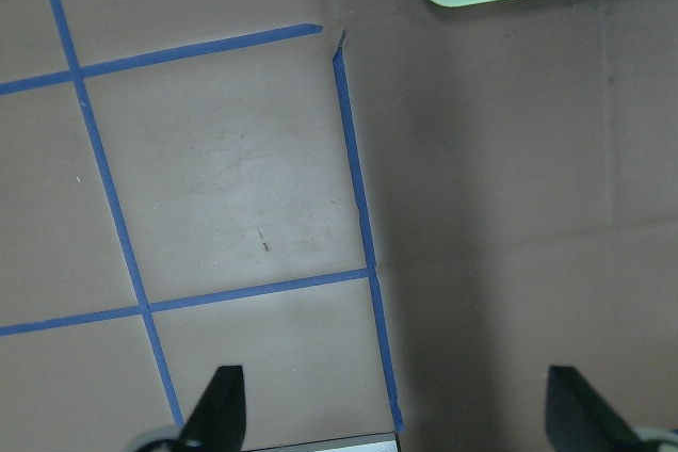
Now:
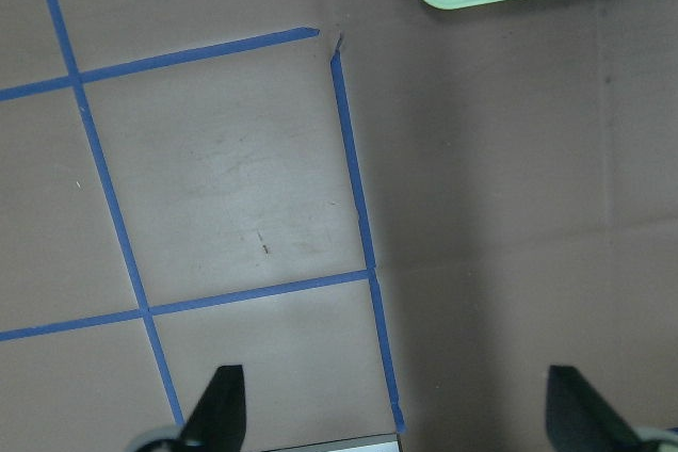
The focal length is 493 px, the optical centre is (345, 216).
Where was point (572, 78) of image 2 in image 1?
[576, 77]
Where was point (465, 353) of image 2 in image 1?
[465, 352]
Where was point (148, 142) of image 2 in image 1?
[149, 138]
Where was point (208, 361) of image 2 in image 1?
[208, 360]
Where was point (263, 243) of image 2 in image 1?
[264, 241]
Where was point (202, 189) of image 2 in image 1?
[202, 185]
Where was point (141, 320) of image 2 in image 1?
[140, 317]
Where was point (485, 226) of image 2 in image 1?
[486, 225]
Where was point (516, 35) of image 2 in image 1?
[520, 34]
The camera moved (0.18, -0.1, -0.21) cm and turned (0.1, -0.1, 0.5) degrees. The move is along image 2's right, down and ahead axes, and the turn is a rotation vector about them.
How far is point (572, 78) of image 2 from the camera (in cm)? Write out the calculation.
In image 1: (576, 77)
Lens distortion: small
Corrected for the turn = (576, 77) rotated by (-0.1, 0.1, -0.5) degrees = (576, 76)
Shift in x = 576 - 572 = 4 px, too small to triangulate
Depth by eye ~ 46.3 cm
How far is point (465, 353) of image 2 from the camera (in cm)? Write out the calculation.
In image 1: (465, 352)
Lens distortion: small
Corrected for the turn = (465, 352) rotated by (-0.1, 0.1, -0.5) degrees = (467, 352)
Shift in x = 467 - 465 = 2 px, too small to triangulate
Depth by eye ~ 53.0 cm
